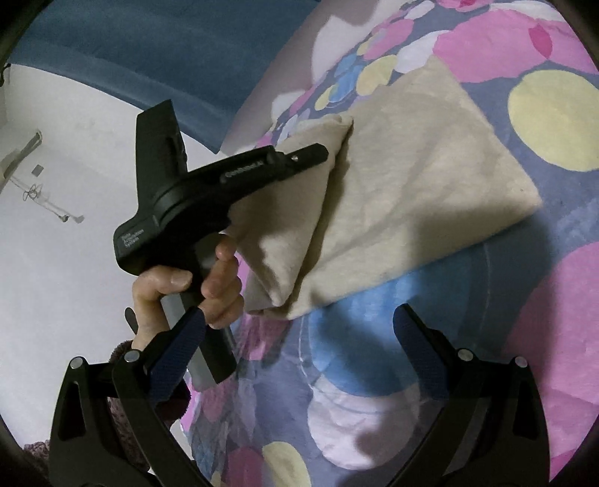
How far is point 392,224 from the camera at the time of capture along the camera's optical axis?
158mm

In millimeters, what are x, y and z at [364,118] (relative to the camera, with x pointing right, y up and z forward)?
(84, 162, 262)

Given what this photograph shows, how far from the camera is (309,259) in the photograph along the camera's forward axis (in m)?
0.222

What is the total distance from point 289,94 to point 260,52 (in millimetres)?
230

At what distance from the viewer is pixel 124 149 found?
88.9 cm

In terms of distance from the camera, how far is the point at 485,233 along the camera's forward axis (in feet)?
0.303

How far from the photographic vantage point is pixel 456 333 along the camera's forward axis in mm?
88

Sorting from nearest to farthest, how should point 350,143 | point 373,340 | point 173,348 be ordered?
point 173,348 → point 373,340 → point 350,143

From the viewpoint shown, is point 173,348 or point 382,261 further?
point 382,261

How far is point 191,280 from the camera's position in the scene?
140mm

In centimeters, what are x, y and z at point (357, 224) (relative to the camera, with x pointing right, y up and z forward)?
(5.0, 1.6, 19.3)

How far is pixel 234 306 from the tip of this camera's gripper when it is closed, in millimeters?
61

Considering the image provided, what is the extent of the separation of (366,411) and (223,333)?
0.113 m

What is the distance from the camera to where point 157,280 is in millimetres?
131

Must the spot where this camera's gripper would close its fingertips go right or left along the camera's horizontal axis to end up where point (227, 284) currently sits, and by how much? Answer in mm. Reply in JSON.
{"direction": "left", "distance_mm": 52}

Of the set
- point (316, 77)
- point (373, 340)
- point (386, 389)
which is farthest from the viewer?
point (316, 77)

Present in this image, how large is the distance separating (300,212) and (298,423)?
0.175 metres

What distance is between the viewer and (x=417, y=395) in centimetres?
8.6

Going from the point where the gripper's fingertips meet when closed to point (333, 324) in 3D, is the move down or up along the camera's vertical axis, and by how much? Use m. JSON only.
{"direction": "down", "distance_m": 0.025}

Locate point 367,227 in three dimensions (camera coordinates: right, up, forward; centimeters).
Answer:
(5.5, 1.3, 18.1)

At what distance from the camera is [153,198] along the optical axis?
113 mm

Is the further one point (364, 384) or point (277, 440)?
point (277, 440)

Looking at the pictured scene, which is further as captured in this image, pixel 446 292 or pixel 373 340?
pixel 373 340

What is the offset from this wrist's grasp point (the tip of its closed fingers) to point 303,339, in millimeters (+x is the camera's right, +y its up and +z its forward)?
(2, -46, 57)

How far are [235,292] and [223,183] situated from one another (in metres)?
0.084

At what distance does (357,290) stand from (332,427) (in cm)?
9.9

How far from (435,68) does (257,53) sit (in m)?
0.505
